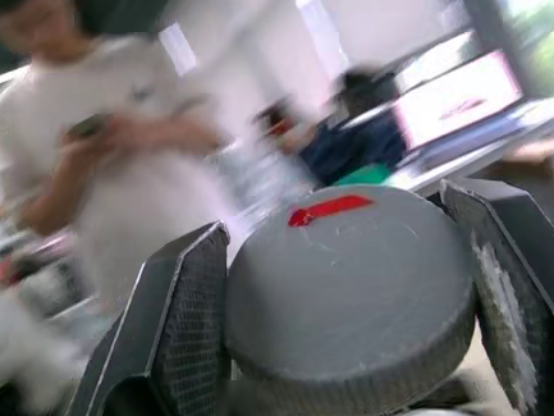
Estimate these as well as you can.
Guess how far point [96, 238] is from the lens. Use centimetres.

~104 centimetres.

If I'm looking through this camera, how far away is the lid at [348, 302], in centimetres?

~9 centimetres.

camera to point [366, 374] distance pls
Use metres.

~0.08 metres.

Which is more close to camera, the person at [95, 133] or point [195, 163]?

The person at [95, 133].

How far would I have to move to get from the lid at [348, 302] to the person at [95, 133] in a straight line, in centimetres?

~98 centimetres.

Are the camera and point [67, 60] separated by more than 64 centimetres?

Yes.

